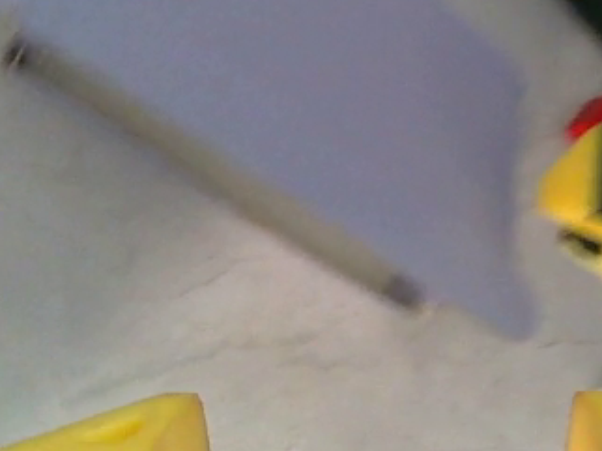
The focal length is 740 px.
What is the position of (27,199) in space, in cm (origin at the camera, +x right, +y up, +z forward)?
(-10.2, 1.0, 28.7)

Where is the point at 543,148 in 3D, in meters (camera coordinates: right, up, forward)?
(0.140, 0.044, 0.412)

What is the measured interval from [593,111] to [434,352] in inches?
6.79

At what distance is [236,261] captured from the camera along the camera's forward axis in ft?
1.056

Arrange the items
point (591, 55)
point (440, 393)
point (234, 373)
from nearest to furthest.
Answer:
1. point (234, 373)
2. point (440, 393)
3. point (591, 55)

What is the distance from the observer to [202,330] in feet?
1.025

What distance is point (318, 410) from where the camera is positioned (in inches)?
13.08

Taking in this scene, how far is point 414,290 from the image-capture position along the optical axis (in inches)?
14.22

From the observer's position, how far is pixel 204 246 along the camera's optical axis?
12.46 inches

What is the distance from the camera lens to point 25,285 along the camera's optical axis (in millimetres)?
284

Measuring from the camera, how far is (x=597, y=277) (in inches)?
16.53

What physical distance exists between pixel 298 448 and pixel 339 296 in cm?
6.7

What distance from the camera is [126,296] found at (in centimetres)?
30.0

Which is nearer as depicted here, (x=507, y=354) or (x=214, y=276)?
(x=214, y=276)

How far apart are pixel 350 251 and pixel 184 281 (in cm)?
8.0

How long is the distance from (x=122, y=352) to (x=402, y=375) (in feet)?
0.431

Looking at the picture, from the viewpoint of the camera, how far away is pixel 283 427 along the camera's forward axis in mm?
324

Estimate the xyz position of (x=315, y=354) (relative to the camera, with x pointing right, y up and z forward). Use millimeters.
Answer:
(7, -57, 334)

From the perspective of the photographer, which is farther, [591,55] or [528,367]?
[591,55]

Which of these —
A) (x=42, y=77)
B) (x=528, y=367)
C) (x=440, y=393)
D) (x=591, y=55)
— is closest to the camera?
(x=42, y=77)

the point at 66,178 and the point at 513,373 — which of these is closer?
the point at 66,178

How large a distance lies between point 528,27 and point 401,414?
0.233 metres

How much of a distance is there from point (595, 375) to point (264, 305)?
20.8 centimetres
